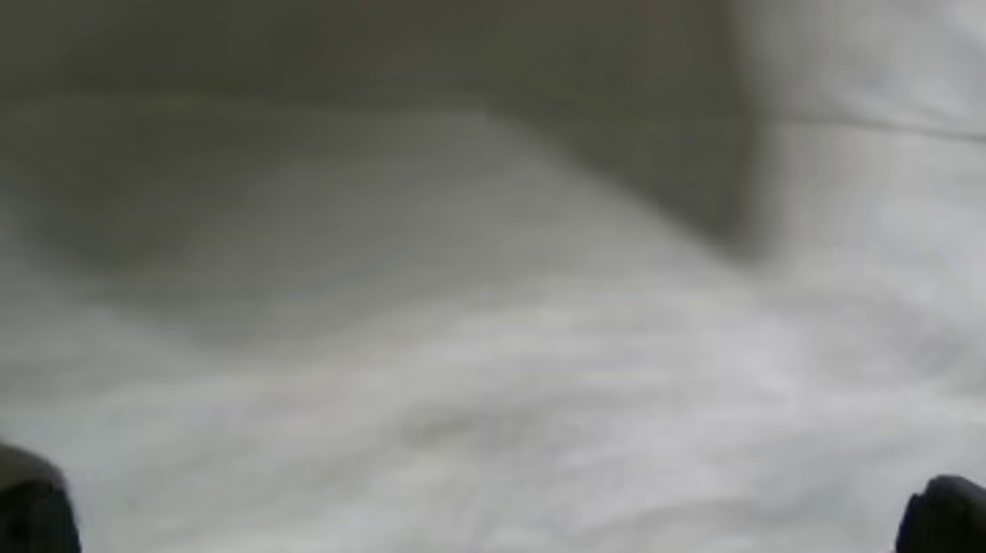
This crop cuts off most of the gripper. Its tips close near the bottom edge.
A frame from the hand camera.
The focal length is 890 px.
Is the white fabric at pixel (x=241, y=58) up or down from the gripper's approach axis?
up

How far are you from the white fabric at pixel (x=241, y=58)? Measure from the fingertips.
5.5cm

